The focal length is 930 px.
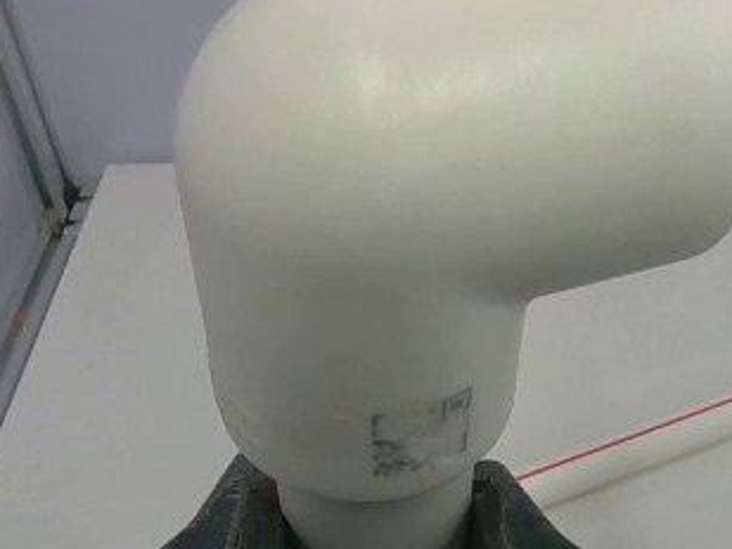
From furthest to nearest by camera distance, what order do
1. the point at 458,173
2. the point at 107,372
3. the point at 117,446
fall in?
1. the point at 107,372
2. the point at 117,446
3. the point at 458,173

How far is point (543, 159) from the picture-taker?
85 mm

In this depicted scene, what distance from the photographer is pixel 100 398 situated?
56.8cm

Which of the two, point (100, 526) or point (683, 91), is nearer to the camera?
point (683, 91)

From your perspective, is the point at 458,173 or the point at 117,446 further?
the point at 117,446

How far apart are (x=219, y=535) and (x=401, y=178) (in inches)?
1.94

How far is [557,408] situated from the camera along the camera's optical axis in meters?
0.54

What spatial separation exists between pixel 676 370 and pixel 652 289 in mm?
72

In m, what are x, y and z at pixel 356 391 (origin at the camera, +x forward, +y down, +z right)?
(0.093, 0.012, -0.001)

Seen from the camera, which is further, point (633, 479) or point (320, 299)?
point (633, 479)

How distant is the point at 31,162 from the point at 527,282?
2.311 feet

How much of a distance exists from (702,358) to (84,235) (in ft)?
1.44

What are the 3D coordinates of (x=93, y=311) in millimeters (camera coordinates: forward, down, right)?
(627, 26, -181)

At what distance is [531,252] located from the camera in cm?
8.8

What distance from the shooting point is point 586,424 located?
0.53 m

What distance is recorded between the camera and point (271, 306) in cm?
9.0

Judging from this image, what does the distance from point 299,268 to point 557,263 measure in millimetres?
25

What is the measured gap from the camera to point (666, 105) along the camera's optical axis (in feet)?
0.28

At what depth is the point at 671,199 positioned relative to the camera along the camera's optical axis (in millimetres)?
90

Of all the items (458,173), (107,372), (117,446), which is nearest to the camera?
(458,173)

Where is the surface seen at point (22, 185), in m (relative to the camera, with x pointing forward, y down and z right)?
(0.728, -0.066, -0.262)

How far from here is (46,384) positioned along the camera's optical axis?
580 millimetres

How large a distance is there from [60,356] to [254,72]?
0.55 m
